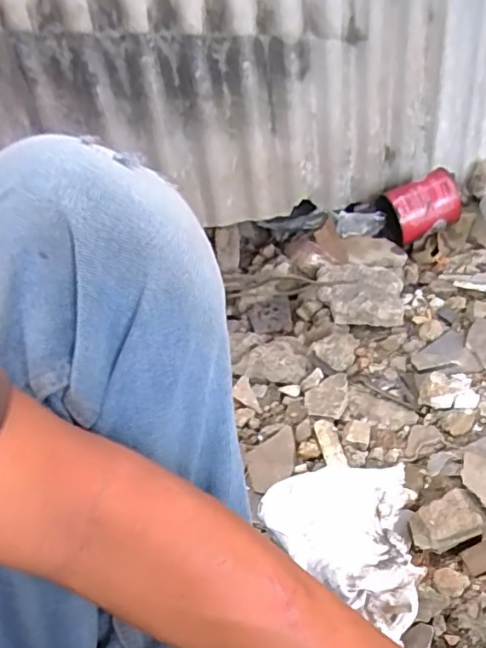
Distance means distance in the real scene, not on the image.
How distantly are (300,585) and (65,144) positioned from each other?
0.253 meters

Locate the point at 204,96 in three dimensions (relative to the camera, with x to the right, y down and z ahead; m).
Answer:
(-0.035, -0.317, 1.008)

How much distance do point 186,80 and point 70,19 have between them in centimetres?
15.6

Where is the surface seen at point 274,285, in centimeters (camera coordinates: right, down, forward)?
(6.8, -4.9, 101.3)

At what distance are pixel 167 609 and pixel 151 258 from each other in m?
0.181

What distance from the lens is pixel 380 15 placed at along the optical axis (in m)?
1.036

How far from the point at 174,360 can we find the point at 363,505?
29.1 centimetres

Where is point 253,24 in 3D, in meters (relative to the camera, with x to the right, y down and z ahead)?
(0.042, -0.418, 1.005)

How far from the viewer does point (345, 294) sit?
36.00 inches

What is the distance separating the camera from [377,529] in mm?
497

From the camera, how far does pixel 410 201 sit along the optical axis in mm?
1000

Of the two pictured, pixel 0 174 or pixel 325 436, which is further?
pixel 325 436

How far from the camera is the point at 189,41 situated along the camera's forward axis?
0.990 m

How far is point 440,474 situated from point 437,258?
491 mm

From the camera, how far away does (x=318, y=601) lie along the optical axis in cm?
27.5

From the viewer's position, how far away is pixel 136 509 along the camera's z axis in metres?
0.262

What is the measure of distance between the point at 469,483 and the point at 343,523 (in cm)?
20.1

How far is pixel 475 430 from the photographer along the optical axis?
0.682 meters

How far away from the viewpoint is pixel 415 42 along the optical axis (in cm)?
105.1
